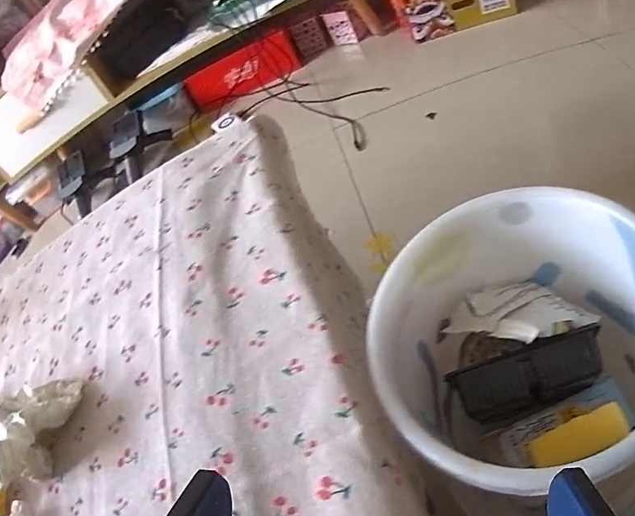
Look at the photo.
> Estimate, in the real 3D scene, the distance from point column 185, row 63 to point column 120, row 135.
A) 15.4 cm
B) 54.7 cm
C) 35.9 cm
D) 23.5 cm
D
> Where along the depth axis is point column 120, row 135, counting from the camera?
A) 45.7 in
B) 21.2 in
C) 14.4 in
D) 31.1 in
A
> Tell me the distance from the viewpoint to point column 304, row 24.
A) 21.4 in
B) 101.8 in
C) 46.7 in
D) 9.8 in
C
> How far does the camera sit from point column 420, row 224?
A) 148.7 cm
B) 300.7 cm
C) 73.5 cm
C
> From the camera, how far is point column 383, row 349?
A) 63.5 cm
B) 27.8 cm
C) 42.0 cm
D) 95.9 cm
B
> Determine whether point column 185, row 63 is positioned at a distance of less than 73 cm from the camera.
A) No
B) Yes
A
